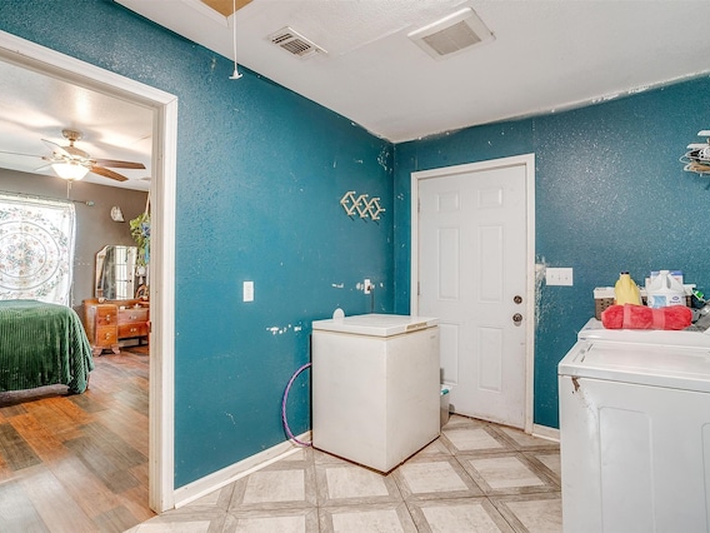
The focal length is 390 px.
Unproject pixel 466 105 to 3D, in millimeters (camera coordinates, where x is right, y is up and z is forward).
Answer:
(783, 1128, 2745)

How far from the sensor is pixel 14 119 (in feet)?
10.7

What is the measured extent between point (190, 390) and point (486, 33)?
2.30 meters

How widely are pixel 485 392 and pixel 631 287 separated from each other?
1321mm

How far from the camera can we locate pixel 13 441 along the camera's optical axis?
2.60 metres

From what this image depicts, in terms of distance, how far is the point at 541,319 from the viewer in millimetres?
2775

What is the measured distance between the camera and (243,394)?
7.25 ft

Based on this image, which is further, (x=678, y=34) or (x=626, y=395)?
(x=678, y=34)

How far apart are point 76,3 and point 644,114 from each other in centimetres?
307

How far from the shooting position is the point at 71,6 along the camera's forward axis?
5.05 feet

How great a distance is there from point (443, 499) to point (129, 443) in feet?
6.73

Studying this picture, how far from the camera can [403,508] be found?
1.89 metres

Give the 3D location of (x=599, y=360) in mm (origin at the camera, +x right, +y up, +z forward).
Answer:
(844, -327, 1361)

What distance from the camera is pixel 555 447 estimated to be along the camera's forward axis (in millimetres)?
2576

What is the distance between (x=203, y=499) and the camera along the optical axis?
6.35 ft

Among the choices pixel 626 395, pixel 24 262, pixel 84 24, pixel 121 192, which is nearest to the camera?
pixel 626 395

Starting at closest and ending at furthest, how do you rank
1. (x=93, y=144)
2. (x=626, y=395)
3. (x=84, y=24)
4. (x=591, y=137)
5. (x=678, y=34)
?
1. (x=626, y=395)
2. (x=84, y=24)
3. (x=678, y=34)
4. (x=591, y=137)
5. (x=93, y=144)

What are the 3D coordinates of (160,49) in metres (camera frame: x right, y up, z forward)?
(-0.93, 1.04, 1.84)

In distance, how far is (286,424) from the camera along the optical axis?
2.47 m

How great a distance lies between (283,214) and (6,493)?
209cm

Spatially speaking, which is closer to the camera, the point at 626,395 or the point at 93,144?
the point at 626,395

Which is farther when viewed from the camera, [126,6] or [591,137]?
[591,137]

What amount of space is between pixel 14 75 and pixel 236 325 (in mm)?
2298
